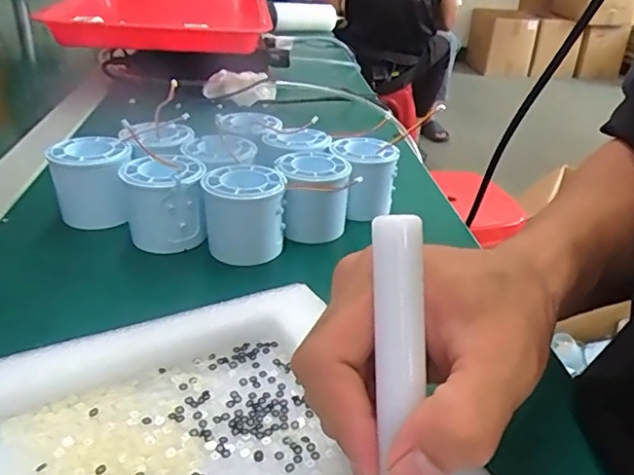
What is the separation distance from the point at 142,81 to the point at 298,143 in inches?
13.35

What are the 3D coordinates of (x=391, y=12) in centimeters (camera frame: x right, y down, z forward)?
(22.6, -68.6, 165.8)

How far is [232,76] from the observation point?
66.5 cm

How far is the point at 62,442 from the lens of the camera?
0.733 feet

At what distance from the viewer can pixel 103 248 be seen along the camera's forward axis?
0.392 m

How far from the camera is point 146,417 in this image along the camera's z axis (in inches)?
9.34

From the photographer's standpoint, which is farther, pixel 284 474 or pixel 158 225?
pixel 158 225

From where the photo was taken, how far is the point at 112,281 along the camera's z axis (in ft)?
1.195

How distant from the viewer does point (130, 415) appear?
0.779 feet

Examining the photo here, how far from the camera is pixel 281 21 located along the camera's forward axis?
1.096 m

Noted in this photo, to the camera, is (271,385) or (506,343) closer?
(506,343)

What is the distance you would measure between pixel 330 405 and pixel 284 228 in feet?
0.730

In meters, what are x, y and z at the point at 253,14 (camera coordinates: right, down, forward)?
(-0.100, -0.357, 0.886)

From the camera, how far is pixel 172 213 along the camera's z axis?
370 mm

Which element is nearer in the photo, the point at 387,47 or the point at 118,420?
the point at 118,420

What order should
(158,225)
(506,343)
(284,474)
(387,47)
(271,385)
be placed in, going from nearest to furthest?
1. (506,343)
2. (284,474)
3. (271,385)
4. (158,225)
5. (387,47)

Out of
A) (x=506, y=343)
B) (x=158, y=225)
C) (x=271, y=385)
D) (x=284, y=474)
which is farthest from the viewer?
(x=158, y=225)

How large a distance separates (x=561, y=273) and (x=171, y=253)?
259mm

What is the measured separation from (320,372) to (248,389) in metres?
0.094

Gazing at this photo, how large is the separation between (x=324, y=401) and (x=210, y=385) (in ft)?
0.328

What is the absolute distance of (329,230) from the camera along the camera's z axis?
0.405 meters

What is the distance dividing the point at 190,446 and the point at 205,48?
20.73 inches

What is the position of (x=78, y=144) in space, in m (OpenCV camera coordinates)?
(-0.172, -0.067, 0.411)
